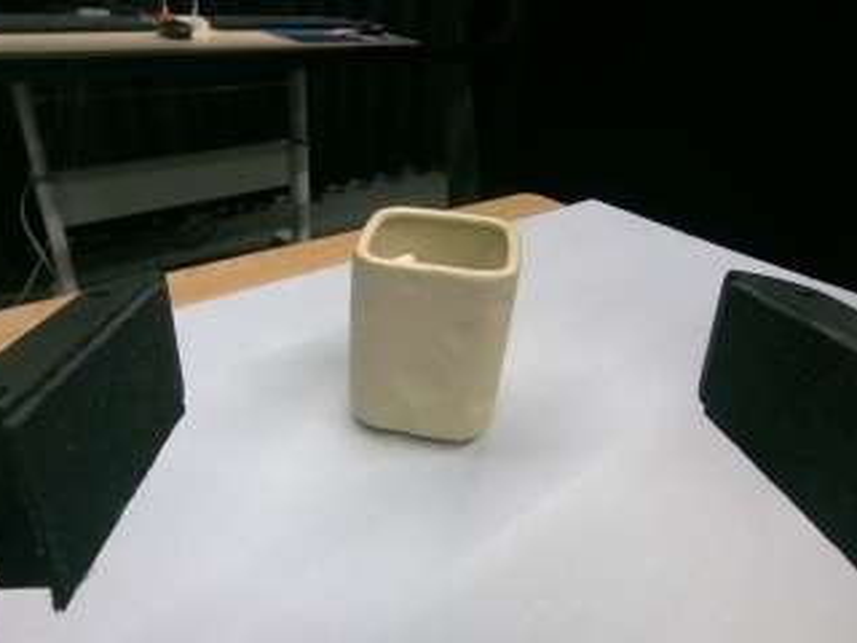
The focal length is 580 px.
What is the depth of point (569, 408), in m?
0.361
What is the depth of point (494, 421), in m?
0.348
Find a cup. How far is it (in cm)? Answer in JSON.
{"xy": [408, 322], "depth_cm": 28.7}
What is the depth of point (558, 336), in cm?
43.7
